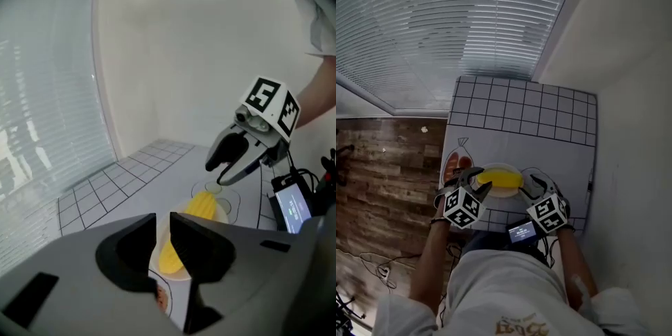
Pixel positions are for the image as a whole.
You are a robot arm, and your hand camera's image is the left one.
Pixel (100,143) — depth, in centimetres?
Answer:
37.0 cm.
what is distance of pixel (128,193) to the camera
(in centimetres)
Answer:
27.5 cm.
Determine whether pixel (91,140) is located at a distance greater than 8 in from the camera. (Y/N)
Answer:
Y.
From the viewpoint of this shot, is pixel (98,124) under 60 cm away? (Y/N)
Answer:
Y.
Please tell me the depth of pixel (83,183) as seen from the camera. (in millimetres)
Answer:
317 mm.
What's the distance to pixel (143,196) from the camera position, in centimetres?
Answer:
26.5 cm.
